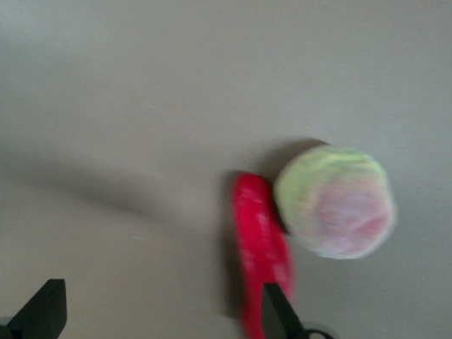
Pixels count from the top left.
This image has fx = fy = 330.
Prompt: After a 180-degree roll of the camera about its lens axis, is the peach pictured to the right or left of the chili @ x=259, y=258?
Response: Left

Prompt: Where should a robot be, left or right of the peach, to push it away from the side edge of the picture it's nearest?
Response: Right

